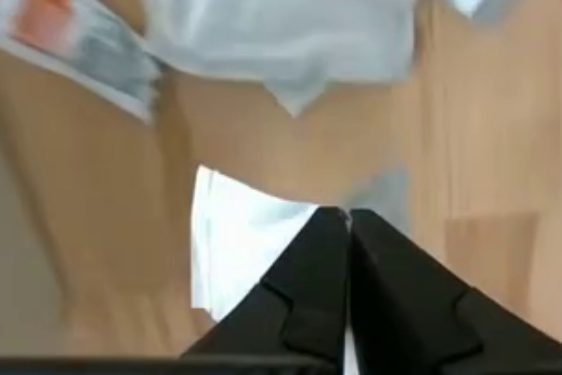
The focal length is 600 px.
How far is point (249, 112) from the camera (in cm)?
19.3
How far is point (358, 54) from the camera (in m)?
0.179
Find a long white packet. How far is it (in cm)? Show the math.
Pixel: (249, 25)
Edges: (149, 16), (411, 34)
Span in pixels = sqrt((411 - 149)^2 + (34 - 16)^2) = 263 px
Real span ≈ 7.9 cm
Depth = focal length * real span / span in pixels = 600 * 7.9 / 263 = 18.0 cm
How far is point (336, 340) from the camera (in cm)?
6.3
